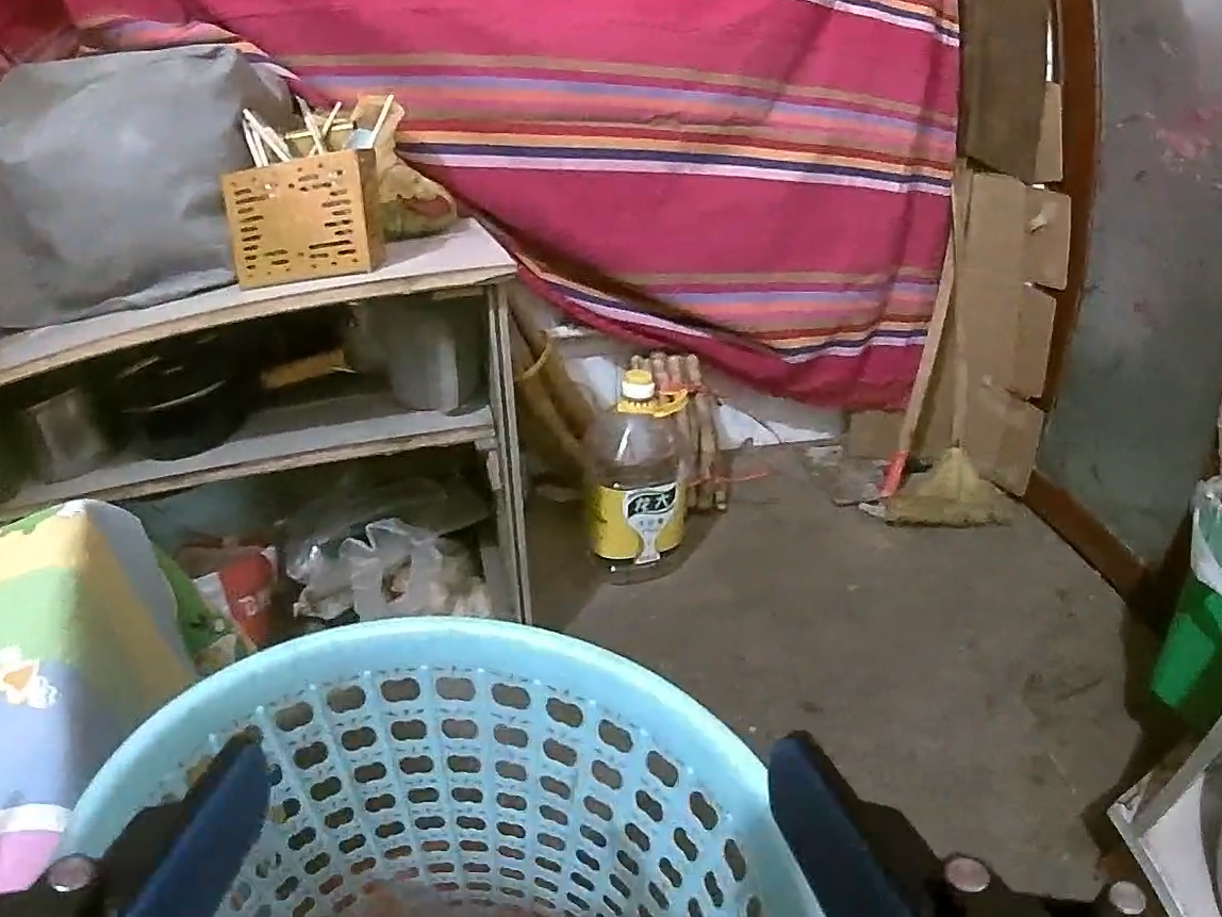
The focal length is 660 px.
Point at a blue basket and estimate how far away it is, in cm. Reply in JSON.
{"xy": [492, 763], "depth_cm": 28.9}
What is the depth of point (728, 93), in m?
0.821
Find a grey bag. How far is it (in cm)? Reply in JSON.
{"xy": [108, 152], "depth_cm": 53.0}
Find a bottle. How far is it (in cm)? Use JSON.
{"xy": [633, 449], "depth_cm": 96.7}
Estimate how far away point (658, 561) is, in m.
1.043
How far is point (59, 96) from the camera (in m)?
0.496
